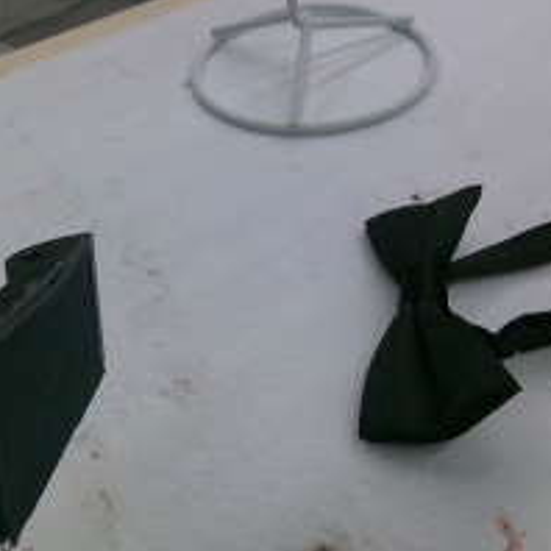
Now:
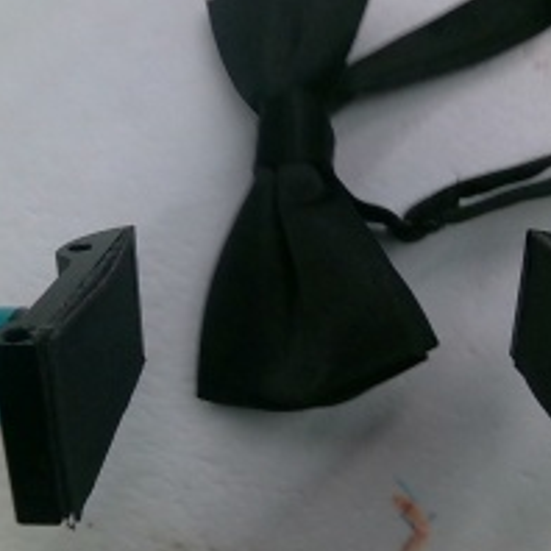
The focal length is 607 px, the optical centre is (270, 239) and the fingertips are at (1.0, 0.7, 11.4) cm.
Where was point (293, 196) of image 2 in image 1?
[426, 313]
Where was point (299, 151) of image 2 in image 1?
[428, 291]
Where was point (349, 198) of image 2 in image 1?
[460, 319]
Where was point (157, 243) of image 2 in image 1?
[331, 351]
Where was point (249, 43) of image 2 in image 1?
[394, 238]
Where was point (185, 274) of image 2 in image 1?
[348, 369]
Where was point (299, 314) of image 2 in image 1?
[431, 383]
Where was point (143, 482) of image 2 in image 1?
[318, 493]
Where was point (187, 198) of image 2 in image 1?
[350, 327]
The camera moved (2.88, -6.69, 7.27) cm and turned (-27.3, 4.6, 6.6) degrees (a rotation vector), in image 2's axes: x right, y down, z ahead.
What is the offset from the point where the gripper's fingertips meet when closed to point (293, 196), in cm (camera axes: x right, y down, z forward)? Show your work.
Same point in image 1: (426, 313)
Lens distortion: small
Corrected for the turn = (426, 313) rotated by (27.3, -4.6, -6.6) degrees = (373, -1)
Parallax in y = -1 - 196 = -197 px
Pixels from centre = -1 - 239 = -240 px
Depth = (focal length * move down - pixels from centre * move ahead) / parallax = (607 * (-6.69) - (-240) * 7.27) / (-197) = (-4060.83 - (-1744.8)) / (-197) = -2316.03 / (-197) = 11.8 cm
Right of the camera = (x - centre x) * depth / focal length = (293 - 270) * 11.8 / 607 = 0.4 cm
Down from the camera = (y - centre y) * depth / focal length = (196 - 239) * 11.8 / 607 = -0.8 cm
From the fingertips = (right, down, depth) - fingertips = (0.4, -0.8, 11.8) - (1.0, 0.7, 11.4) = (-0.6, -1.5, 0.4) cm
Is that point where the fingertips would close? maybe
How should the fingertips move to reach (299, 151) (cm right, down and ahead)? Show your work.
Same point in image 1: (428, 291)
Lens distortion: small
Corrected for the turn = (428, 291) rotated by (27.3, -4.6, -6.6) degrees = (375, -27)
Parallax in y = -27 - 151 = -178 px
Pixels from centre = -27 - 239 = -266 px
Depth = (focal length * move down - pixels from centre * move ahead) / parallax = (607 * (-6.69) - (-266) * 7.27) / (-178) = (-4060.83 - (-1933.82)) / (-178) = -2127.01 / (-178) = 11.9 cm
Right of the camera = (x - centre x) * depth / focal length = (299 - 270) * 11.9 / 607 = 0.6 cm
Down from the camera = (y - centre y) * depth / focal length = (151 - 239) * 11.9 / 607 = -1.7 cm
From the fingertips = (right, down, depth) - fingertips = (0.6, -1.7, 11.9) - (1.0, 0.7, 11.4) = (-0.4, -2.4, 0.5) cm
Is that point where the fingertips would close? no
